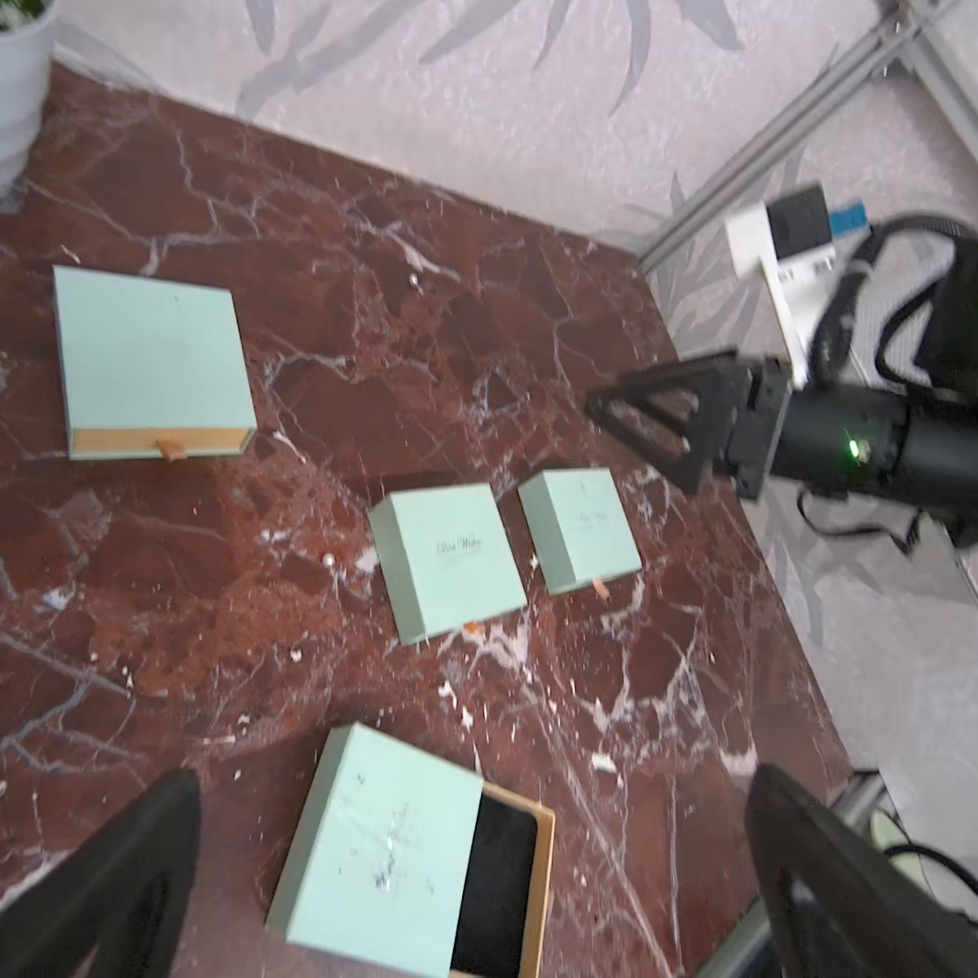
Query: Tell me the sideways offset of the box @ (157, 392) relative to the end effector.
Result: 17.4 centimetres left.
Query: How far is the box @ (157, 392) in front of your fingers, counting only the direction they point?
Result: Approximately 23.1 centimetres.
